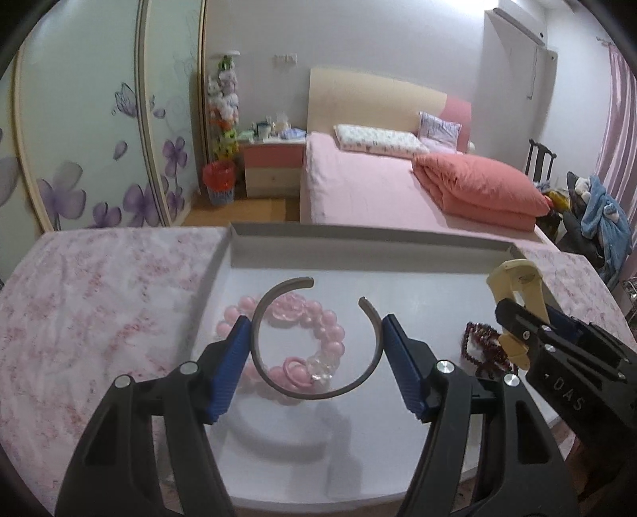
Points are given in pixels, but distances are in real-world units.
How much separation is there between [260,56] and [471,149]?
2.018 m

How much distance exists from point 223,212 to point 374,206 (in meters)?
1.155

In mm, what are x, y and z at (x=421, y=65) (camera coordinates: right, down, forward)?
(869, -1626, 1422)

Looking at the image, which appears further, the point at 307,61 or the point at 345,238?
the point at 307,61

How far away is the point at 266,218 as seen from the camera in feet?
5.364

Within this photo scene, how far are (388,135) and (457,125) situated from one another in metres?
0.753

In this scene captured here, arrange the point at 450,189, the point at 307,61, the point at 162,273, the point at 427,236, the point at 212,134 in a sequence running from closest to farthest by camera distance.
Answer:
the point at 162,273 → the point at 427,236 → the point at 450,189 → the point at 307,61 → the point at 212,134

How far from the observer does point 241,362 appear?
3.74 inches

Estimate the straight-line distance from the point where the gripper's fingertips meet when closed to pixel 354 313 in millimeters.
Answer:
62

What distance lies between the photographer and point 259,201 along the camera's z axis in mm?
1805

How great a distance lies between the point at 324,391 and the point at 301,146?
5.518 ft

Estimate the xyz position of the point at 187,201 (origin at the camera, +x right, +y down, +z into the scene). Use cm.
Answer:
(-98.0, -44.0, 162.0)

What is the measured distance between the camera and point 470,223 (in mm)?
970

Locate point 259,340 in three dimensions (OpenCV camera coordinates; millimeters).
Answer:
(-40, 56, 160)

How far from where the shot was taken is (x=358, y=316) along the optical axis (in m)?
0.183

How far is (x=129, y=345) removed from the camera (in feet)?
0.454

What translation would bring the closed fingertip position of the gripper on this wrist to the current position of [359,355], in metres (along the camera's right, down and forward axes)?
(0.029, 0.031, 0.027)

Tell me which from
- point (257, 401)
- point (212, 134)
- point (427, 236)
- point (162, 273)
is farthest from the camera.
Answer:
point (212, 134)

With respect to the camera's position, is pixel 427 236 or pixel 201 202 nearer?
pixel 427 236

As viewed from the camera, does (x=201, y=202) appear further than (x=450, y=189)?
Yes

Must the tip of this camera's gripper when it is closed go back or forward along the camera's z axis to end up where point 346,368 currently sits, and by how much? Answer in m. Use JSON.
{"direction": "forward", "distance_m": 0.019}

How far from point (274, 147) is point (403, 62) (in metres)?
1.311

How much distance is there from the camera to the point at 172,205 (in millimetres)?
1395

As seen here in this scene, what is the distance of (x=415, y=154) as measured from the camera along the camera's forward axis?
1477 mm

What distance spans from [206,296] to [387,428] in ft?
0.486

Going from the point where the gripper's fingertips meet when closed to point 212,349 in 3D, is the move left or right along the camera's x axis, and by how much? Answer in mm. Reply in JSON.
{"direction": "left", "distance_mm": 40}

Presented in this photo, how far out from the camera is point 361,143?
145.4 cm
